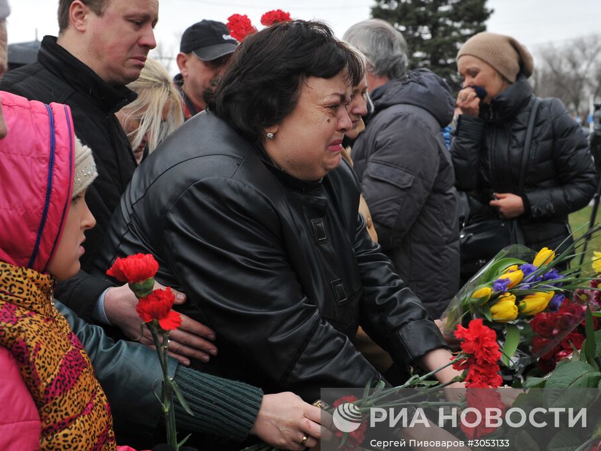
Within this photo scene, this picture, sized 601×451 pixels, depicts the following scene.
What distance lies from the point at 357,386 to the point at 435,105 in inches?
84.4

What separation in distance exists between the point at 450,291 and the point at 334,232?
5.98ft

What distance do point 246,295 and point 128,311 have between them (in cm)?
33

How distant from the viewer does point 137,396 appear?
5.47ft

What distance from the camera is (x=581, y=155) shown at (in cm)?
389

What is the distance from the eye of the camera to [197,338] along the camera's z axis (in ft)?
5.85

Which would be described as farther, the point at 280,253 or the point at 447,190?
the point at 447,190

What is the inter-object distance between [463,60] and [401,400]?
2615 mm

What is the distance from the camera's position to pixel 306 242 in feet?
6.16

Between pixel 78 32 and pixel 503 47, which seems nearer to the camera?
pixel 78 32

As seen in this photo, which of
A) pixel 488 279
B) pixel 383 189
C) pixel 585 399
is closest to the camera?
pixel 585 399

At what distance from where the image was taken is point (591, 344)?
1733 mm

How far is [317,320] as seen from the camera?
1.81 meters

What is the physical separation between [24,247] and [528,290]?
3.92ft

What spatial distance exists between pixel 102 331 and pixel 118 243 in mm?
255

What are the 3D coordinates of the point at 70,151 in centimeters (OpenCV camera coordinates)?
(-39, -13, 131)

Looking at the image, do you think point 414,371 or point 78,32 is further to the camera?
point 78,32

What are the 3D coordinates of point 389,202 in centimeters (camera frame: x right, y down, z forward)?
(40, -10, 344)

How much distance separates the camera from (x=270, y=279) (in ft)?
5.79

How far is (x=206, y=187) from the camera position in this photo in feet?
5.82

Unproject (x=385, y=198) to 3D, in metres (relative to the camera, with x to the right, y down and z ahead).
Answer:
(0.39, -0.12, 3.44)

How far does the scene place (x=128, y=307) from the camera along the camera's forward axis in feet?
6.18

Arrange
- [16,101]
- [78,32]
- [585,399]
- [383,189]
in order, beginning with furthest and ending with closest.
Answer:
[383,189] > [78,32] > [585,399] > [16,101]
